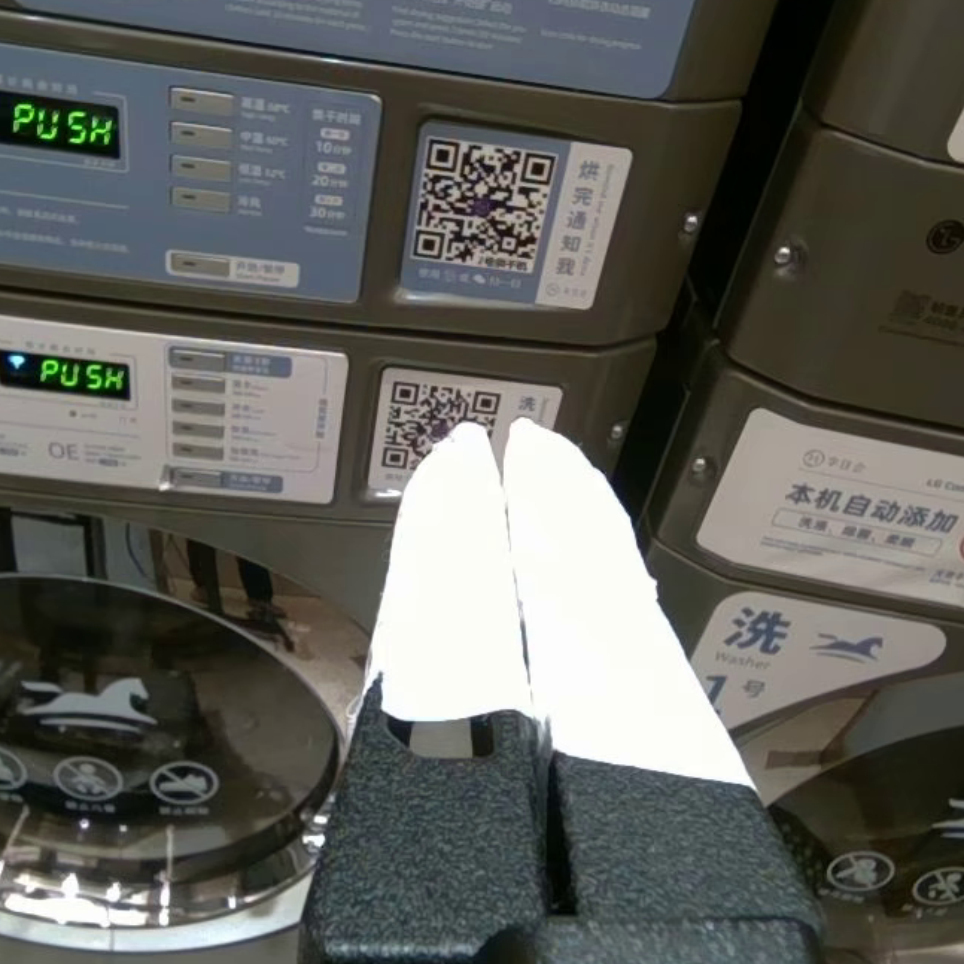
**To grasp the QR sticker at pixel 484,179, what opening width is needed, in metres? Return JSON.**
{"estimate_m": 0.062}

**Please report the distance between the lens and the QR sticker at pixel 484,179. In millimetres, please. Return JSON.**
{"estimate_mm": 455}

